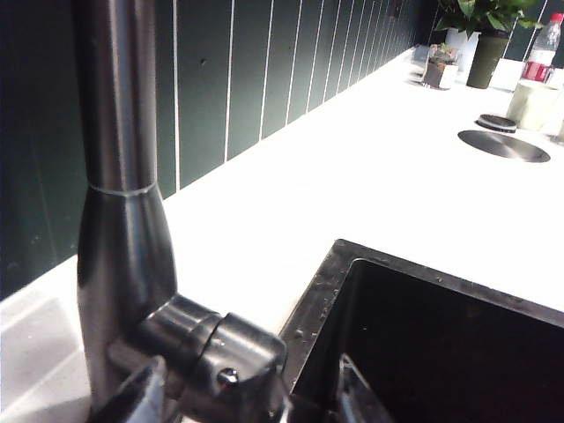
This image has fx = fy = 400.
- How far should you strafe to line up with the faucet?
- 15mm left
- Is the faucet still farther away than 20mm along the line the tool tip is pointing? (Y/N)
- Y
